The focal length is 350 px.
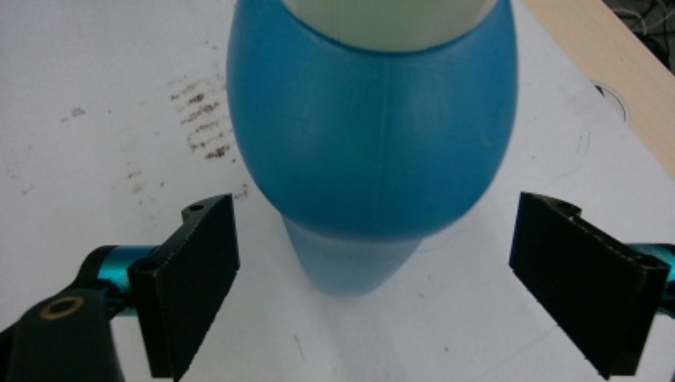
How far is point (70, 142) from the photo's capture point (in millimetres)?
226

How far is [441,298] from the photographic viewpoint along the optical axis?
7.92 inches

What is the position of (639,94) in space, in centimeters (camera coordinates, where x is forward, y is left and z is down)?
(27.6, -24.3, -7.7)

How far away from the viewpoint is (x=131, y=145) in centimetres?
22.7

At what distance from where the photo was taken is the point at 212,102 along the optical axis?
0.783 feet

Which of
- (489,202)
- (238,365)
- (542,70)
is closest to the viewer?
(238,365)

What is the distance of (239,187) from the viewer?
0.22m

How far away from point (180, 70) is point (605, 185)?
30.2cm

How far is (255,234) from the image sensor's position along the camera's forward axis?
210mm

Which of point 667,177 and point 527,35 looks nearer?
point 667,177

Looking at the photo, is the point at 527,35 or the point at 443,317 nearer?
the point at 443,317

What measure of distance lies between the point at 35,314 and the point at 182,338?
25 mm

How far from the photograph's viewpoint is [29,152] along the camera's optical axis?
223mm

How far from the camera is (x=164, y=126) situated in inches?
9.13

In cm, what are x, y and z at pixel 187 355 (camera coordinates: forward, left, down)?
(7.2, 3.1, 3.5)

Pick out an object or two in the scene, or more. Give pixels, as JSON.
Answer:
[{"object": "blue bottle", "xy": [374, 134]}]

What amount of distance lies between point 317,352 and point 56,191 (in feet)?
0.62

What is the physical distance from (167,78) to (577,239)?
0.844 feet
